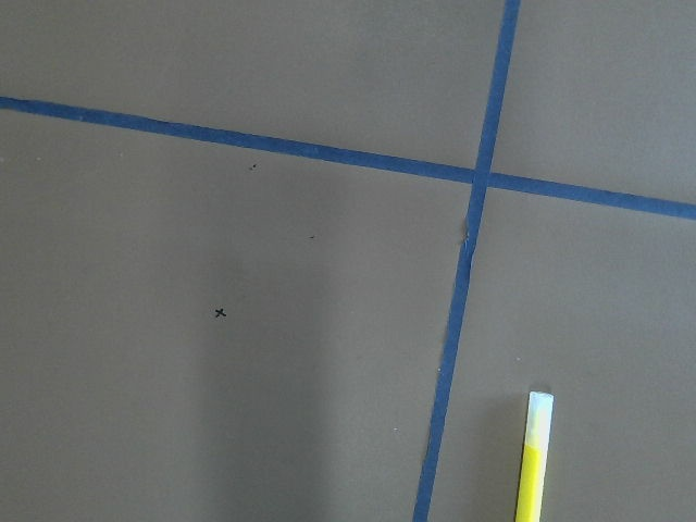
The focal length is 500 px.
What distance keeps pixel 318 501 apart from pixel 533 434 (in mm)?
159

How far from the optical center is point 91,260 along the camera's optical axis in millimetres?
364

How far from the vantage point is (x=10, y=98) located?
1.194 ft

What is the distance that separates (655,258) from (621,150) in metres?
0.078

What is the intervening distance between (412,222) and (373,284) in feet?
0.169

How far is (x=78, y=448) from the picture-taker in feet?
1.204

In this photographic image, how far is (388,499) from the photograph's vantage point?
35.9 centimetres

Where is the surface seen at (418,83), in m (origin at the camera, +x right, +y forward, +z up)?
(0.048, 0.351, 0.123)

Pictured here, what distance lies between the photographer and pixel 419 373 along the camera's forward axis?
356 mm

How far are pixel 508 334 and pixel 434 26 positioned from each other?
0.724ft

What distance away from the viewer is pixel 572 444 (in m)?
0.352

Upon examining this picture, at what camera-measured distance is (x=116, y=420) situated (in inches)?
14.39

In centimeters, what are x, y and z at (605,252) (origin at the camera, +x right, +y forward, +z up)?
(17.7, 34.8, 0.4)

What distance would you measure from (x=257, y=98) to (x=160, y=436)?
25.3 centimetres

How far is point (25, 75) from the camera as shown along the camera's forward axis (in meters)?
0.363

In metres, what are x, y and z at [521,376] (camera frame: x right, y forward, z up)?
(0.121, 0.353, -0.082)

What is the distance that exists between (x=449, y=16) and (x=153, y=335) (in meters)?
0.307

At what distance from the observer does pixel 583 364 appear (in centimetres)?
35.1
